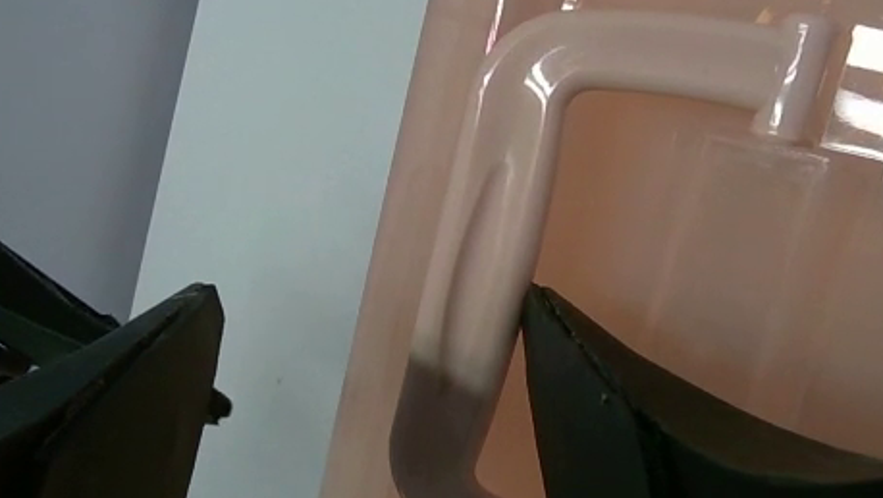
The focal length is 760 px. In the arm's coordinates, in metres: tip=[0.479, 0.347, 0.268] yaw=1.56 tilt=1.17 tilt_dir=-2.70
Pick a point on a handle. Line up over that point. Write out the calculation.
Handle: pixel (633, 55)
Going straight down, the gripper lands at: (802, 296)
Gap right in the image ≈ 0.046 m (measured parallel to the ground, though from here the point appears left of the landing spot)
Gap up in the image ≈ 0.044 m
Image right, in the arm's axes = (cos(yaw), sin(yaw)) = (cos(1.56), sin(1.56)) = (0.011, 1.000)
Image up, in the arm's axes = (-sin(yaw), cos(yaw)) = (-1.000, 0.011)
Move = gap right · image right + gap up · image up = 0.046 · (0.011, 1.000) + 0.044 · (-1.000, 0.011) = (-0.043, 0.046) m
Target = tip + move = (0.479, 0.347) + (-0.043, 0.046) = (0.436, 0.393) m
Distance to move = √((-0.043)² + 0.046²) = 0.063 m
Lined up already (within 0.02 m)? 0.063 ≥ 0.02, so no
